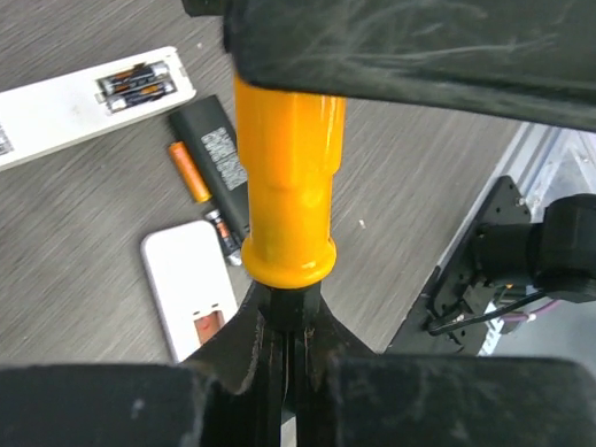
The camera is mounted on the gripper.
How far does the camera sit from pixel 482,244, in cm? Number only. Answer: 46.1
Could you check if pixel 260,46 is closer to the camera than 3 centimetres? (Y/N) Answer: N
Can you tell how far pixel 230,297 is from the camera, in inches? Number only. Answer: 11.9
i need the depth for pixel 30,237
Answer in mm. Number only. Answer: 254
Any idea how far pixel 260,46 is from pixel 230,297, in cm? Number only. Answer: 26.4
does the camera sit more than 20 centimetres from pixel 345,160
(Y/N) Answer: Y
